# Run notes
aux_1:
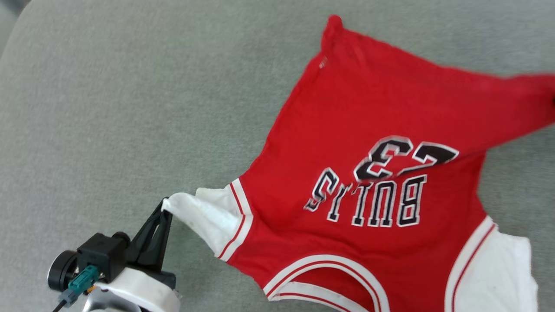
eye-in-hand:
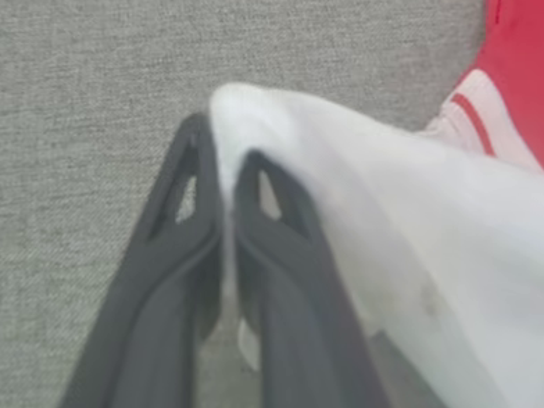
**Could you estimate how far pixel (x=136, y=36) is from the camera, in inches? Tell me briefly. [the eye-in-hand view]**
The depth is 7.6 in.

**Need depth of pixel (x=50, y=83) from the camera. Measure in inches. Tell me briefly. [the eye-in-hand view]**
Roughly 7.3 in from the viewpoint.

